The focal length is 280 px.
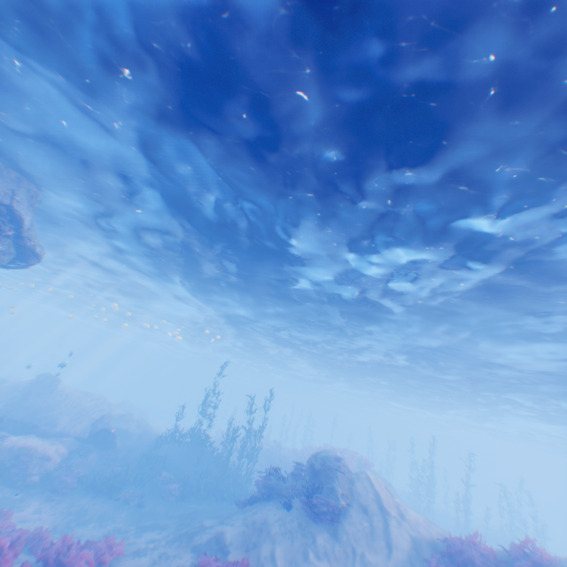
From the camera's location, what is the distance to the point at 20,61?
26.4 ft

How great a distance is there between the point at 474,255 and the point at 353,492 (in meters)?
11.7

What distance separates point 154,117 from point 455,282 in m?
12.9

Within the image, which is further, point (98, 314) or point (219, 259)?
point (98, 314)

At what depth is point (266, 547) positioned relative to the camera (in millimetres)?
10523

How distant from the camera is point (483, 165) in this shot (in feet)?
23.9

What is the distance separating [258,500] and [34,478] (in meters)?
13.1

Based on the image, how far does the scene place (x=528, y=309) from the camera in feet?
41.4

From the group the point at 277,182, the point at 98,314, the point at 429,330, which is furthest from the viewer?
the point at 98,314

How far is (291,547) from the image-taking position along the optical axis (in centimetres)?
1059

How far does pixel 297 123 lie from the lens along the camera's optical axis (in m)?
7.57

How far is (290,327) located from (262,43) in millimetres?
20545

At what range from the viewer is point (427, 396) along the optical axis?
1425 inches

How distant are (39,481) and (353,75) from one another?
80.1ft

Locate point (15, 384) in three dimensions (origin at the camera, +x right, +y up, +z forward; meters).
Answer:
(-24.96, -9.37, 26.41)

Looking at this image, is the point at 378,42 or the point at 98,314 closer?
the point at 378,42

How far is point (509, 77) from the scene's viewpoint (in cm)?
555

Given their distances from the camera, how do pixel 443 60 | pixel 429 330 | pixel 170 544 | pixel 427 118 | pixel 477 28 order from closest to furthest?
1. pixel 477 28
2. pixel 443 60
3. pixel 427 118
4. pixel 170 544
5. pixel 429 330

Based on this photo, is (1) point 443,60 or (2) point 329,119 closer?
(1) point 443,60

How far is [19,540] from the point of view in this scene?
10203mm

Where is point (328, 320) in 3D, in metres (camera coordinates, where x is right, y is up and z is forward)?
(3.24, -2.66, 20.52)

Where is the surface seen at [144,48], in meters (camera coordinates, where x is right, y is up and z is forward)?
(-3.35, 5.68, 6.85)

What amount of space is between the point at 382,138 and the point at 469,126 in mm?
1902
